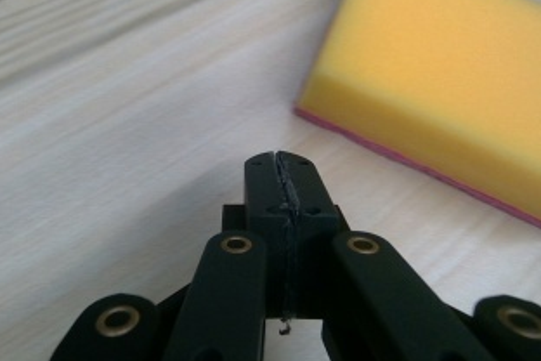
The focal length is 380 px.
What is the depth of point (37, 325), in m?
0.109
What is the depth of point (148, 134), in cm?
13.3
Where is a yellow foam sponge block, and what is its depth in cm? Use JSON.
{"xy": [460, 75], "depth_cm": 12.2}
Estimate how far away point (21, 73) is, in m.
0.134
